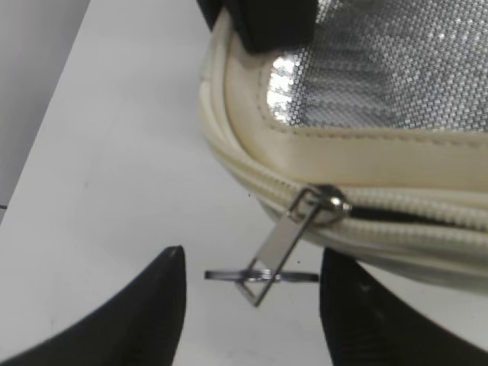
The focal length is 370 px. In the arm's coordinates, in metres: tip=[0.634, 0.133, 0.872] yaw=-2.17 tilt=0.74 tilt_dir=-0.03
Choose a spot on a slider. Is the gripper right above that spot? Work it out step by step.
Slider: at (328, 203)
Going straight down, the gripper lands at: (331, 272)
Gap right in the image: about 0.033 m
Gap up in the image: about 0.019 m
Image right, in the arm's axes = (cos(yaw), sin(yaw)) = (cos(-2.17), sin(-2.17)) = (-0.564, -0.826)
Image up, in the arm's axes = (-sin(yaw), cos(yaw)) = (0.826, -0.564)
Move = gap right * image right + gap up * image up = 0.033 * (-0.564, -0.826) + 0.019 * (0.826, -0.564) = (-0.003, -0.038) m
Goal = tip + move = (0.634, 0.133) + (-0.003, -0.038) = (0.631, 0.095) m
Distance to move = sqrt((-0.003)^2 + (-0.038)^2) = 0.038 m
Lined up (within 0.02 m)? 0.038 >= 0.02, so no
